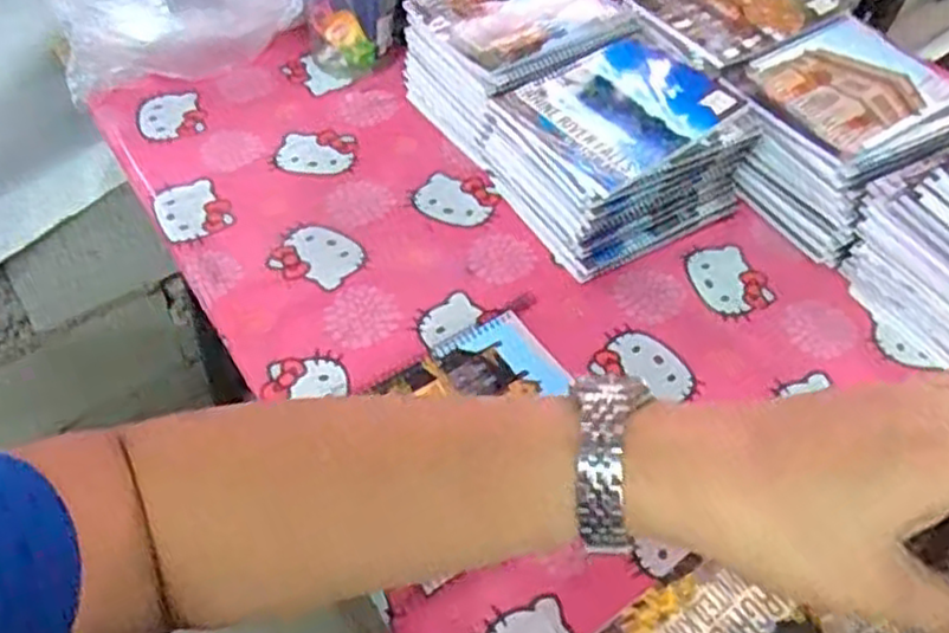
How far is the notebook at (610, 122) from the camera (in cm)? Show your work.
Edges: (494, 101), (755, 133)
Real size ≈ 25.0 cm
Size in the image = √((755 − 494)² + (133 − 101)²) = 263 px
Focal length ≈ 840 px
Depth = focal length × real size ÷ size in the image = 840 × 25.0 ÷ 263 = 79.8 cm
